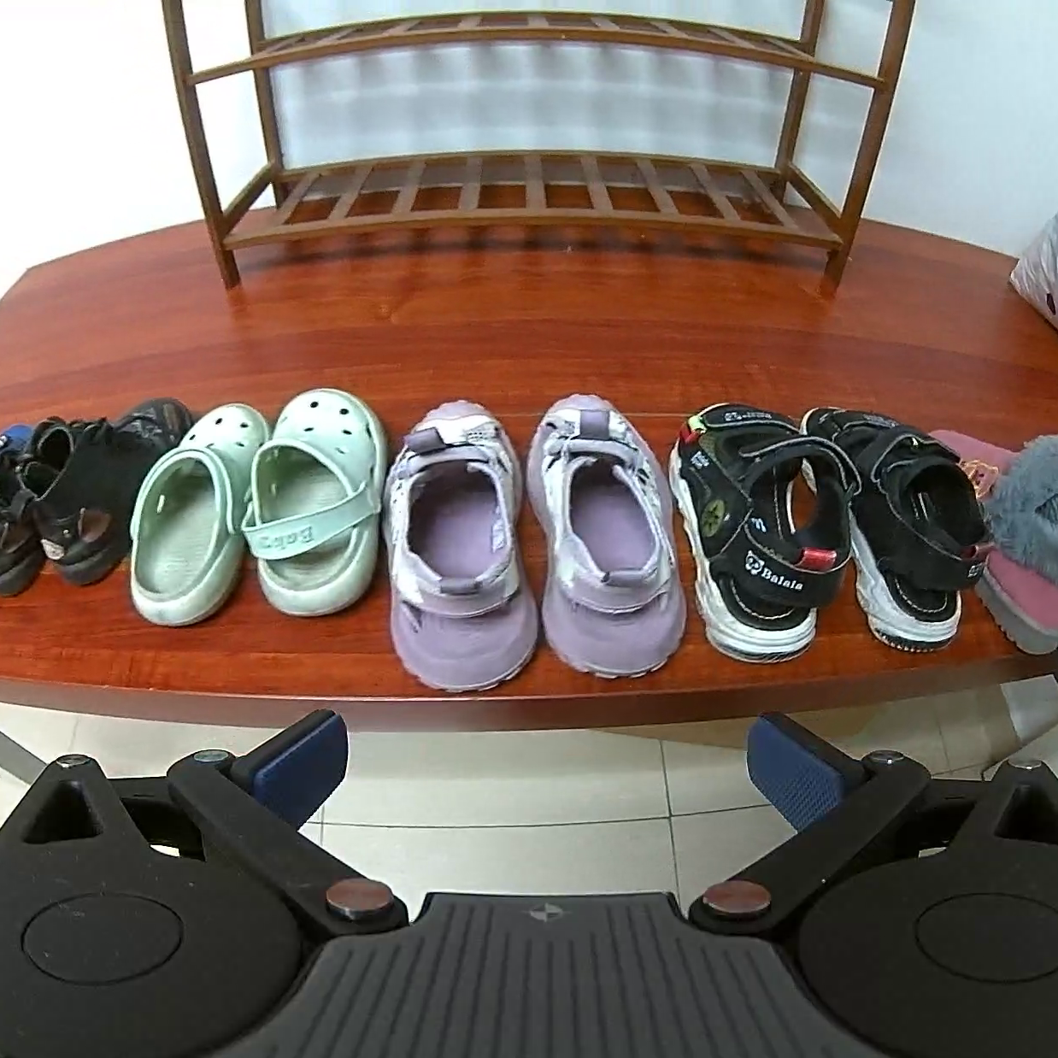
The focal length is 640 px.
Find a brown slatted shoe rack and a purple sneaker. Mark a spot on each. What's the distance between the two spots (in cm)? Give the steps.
Brown slatted shoe rack: at (473, 186), depth: about 63.2 cm
Purple sneaker: at (596, 484), depth: about 33.9 cm
Offset across the image: about 39.6 cm
Depth offset = 63.2 - 33.9 = 29.3 cm
Total distance = sqrt(offset across the image^2 + depth offset^2) = sqrt(39.6^2 + 29.3^2) = 49.3 cm
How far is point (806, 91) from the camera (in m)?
0.614
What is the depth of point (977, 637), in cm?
36.6
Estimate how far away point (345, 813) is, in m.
1.029
